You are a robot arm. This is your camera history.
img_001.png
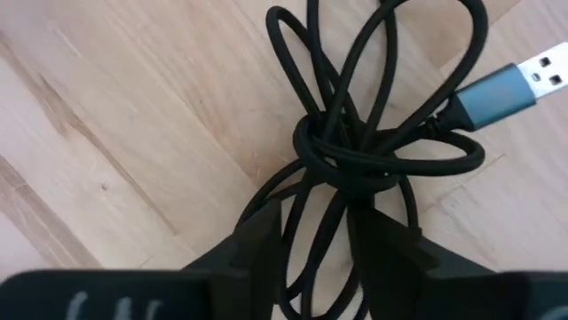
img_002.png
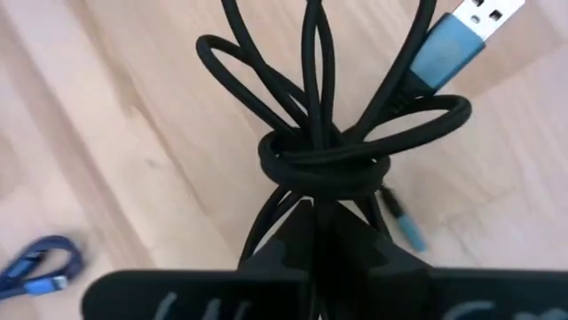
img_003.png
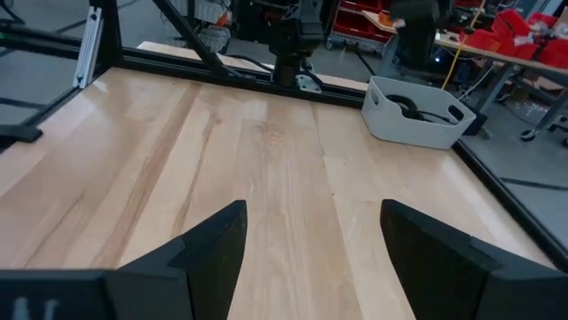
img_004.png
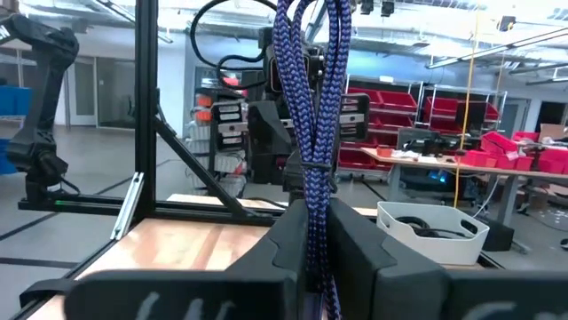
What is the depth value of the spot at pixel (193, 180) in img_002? Approx. 15.8 cm.
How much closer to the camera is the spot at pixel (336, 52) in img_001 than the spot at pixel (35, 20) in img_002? 4.9 cm.
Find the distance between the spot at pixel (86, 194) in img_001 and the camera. Approx. 14.4 cm.
